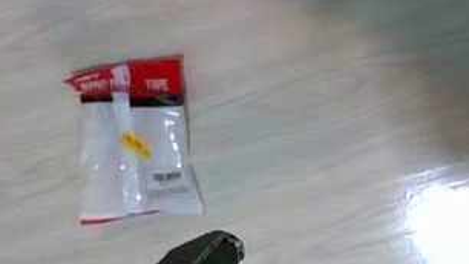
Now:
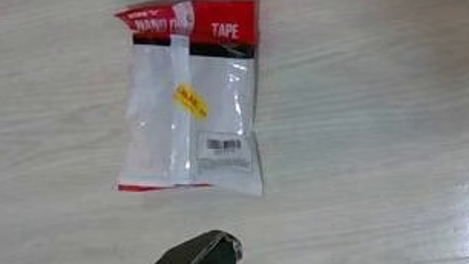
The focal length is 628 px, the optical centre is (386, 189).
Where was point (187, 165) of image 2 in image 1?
[138, 196]
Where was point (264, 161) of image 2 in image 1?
[201, 186]
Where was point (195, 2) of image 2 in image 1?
[130, 64]
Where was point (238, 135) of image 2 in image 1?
[177, 168]
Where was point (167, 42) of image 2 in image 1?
[110, 98]
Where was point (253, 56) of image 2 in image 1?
[183, 102]
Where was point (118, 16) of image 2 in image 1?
[66, 81]
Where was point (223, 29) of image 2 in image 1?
[155, 84]
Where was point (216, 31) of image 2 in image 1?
[150, 86]
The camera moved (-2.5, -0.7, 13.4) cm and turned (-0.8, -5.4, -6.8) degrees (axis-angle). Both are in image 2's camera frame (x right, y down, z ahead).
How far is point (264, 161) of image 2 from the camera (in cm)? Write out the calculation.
Same point in image 1: (201, 186)
Lens distortion: small
Without the rotation = (201, 186) rotated by (0.8, 5.4, 6.8) degrees = (266, 159)
Shift in x = 266 − 264 = 2 px, too small to triangulate
Depth ≈ 53.3 cm
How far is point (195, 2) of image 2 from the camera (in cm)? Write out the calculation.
Same point in image 1: (130, 64)
Lens distortion: small
Without the rotation = (130, 64) rotated by (0.8, 5.4, 6.8) degrees = (212, 34)
Shift in y = 34 − 2 = 32 px
Pixels from centre = 34 − 189 = -155 px
Depth = (focal length × move down − pixels from centre × move ahead) / shift = (628 × (-0.7) − (-155) × 13.4) / 32 = (-439.6 − (-2077)) / 32 = 1637.4 / 32 = 51.2 cm
